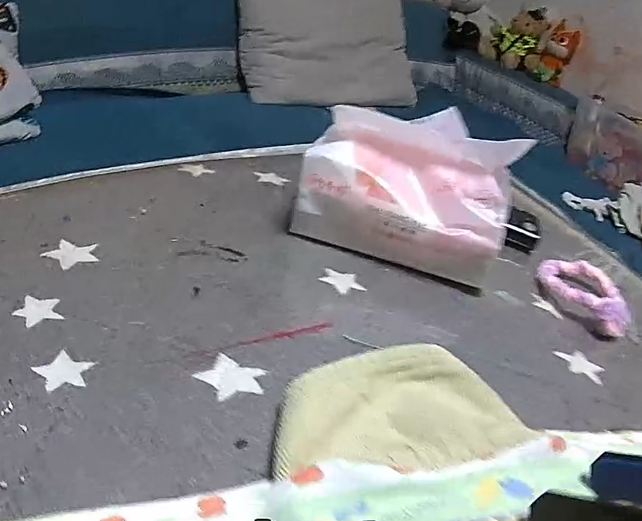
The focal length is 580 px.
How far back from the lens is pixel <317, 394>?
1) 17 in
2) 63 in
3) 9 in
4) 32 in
3)

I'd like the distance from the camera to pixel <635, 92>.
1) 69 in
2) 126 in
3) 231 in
1)

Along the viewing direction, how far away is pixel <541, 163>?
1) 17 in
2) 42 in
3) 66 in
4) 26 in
3)

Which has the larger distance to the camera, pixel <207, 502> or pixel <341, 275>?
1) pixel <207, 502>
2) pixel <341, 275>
2)

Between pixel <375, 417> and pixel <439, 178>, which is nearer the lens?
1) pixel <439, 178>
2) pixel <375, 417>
2)

